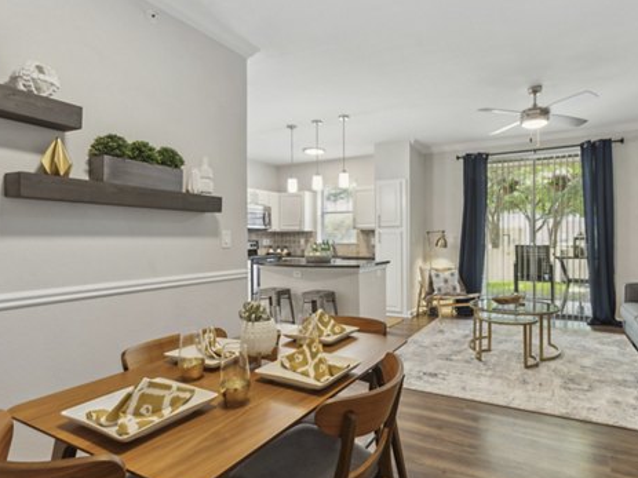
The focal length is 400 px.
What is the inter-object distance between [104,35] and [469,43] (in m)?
2.49

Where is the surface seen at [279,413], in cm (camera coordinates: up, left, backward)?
(-51, 11, -116)

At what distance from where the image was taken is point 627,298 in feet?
14.6

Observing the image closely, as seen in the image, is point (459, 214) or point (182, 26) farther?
point (459, 214)

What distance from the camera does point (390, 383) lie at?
47.5 inches

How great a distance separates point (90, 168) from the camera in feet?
7.27

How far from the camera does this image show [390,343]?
183 centimetres

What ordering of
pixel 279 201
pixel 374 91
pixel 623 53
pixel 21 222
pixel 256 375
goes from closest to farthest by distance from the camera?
pixel 256 375, pixel 21 222, pixel 623 53, pixel 374 91, pixel 279 201

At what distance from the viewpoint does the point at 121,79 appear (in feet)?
7.79

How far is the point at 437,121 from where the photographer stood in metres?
5.09

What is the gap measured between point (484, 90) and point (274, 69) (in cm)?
212

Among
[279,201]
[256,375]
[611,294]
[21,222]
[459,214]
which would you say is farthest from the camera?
[279,201]

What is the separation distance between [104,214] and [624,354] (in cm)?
480

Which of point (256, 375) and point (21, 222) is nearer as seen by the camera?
point (256, 375)

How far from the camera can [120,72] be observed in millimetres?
2369

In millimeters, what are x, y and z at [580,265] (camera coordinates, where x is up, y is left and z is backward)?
(-379, -3806, -5439)

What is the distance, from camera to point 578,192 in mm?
5452

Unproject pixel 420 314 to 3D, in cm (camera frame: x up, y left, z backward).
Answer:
(-120, -163, -618)

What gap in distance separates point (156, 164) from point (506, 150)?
207 inches

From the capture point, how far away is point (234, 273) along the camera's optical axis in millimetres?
3099

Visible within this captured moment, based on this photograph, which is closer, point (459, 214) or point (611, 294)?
point (611, 294)

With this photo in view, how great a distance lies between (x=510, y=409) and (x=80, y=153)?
3.19m

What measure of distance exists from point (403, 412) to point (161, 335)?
1.74m
